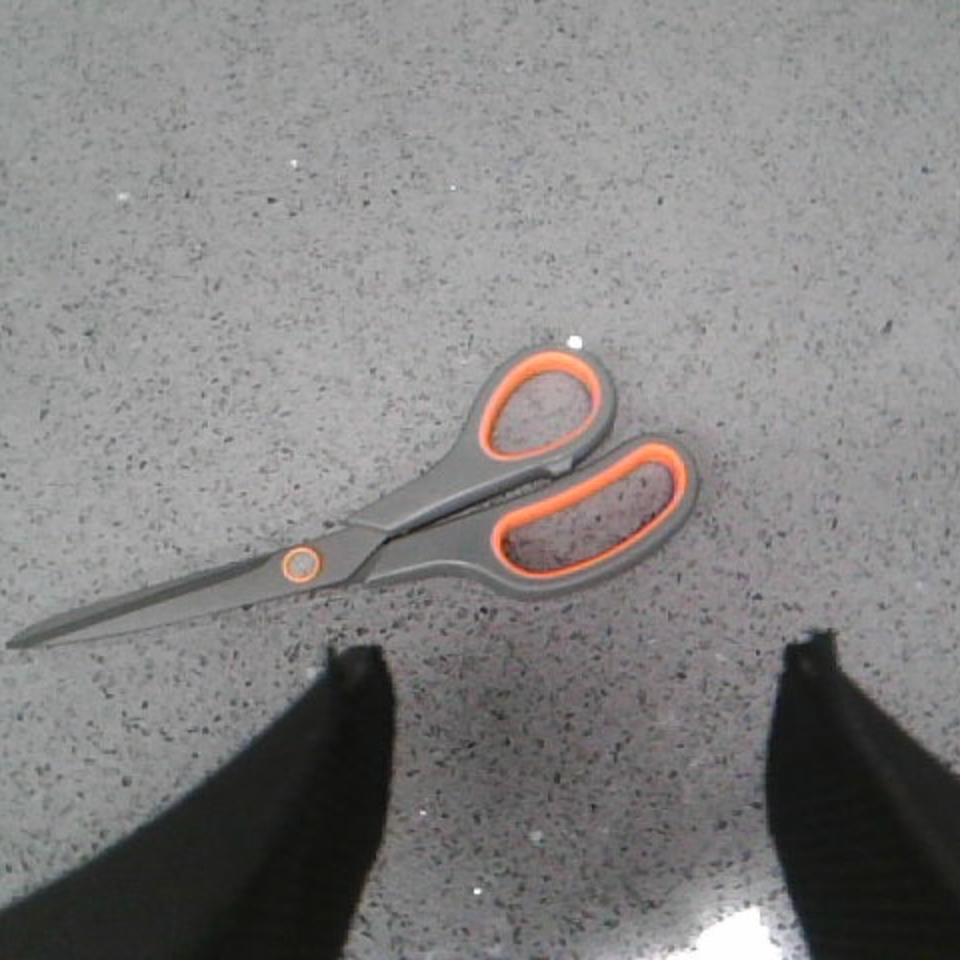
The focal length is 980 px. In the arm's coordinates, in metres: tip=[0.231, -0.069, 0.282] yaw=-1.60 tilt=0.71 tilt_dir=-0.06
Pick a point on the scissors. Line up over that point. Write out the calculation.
Scissors: at (403, 539)
Where the gripper would land: (549, 769)
Gap right in the picture ≈ -0.046 m
Gap up in the picture ≈ 0.064 m
Picture right, in the arm's axes = (cos(yaw), sin(yaw)) = (cos(-1.60), sin(-1.60)) = (-0.029, -1.000)
Picture up, in the arm's axes = (-sin(yaw), cos(yaw)) = (1.000, -0.029)
Move = gap right * picture right + gap up * picture up = -0.046 * (-0.029, -1.000) + 0.064 * (1.000, -0.029) = (0.065, 0.044) m
New position = tip + move = (0.231, -0.069) + (0.065, 0.044) = (0.296, -0.025) m
Length of the move = sqrt(0.065^2 + 0.044^2) = 0.078 m
Lined up to begin with (within 0.02 m)? 0.078 >= 0.02, so no
